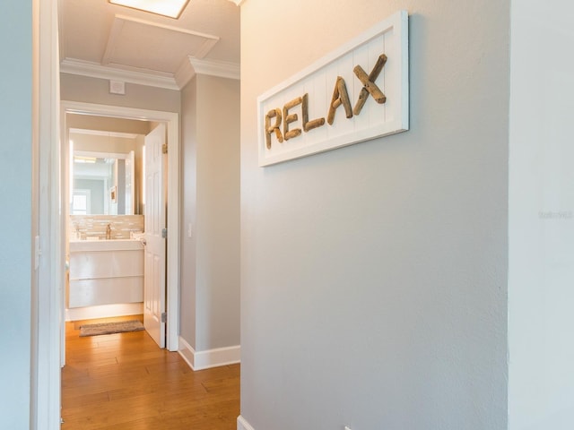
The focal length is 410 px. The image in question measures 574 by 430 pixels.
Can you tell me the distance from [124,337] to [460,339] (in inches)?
151

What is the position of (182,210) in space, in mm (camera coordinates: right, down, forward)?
(-906, -43, 3561)

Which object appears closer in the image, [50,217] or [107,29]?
[50,217]

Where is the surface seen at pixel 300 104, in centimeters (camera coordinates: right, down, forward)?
(5, -42, 157)

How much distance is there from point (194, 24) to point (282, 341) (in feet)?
6.60

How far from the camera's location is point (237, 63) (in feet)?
10.6

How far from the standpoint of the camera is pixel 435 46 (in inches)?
39.9

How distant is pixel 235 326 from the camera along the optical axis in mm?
3336

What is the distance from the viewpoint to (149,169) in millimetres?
4102

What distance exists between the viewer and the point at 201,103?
10.6 feet

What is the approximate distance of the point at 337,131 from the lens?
1359mm

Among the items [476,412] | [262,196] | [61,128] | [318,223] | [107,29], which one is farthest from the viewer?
[61,128]

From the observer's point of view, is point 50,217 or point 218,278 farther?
point 218,278

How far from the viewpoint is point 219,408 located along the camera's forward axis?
255 centimetres

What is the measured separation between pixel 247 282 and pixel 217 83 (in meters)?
1.85

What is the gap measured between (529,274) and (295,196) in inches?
38.1

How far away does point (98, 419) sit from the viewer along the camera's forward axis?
2410 millimetres

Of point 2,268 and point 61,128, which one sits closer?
point 2,268

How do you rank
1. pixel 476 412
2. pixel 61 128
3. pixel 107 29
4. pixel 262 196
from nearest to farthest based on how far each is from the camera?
pixel 476 412 < pixel 262 196 < pixel 107 29 < pixel 61 128

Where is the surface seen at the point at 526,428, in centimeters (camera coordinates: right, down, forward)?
(50, 45, 86)

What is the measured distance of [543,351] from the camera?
0.89 m

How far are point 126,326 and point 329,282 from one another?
12.0ft

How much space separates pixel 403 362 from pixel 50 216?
1.45 metres
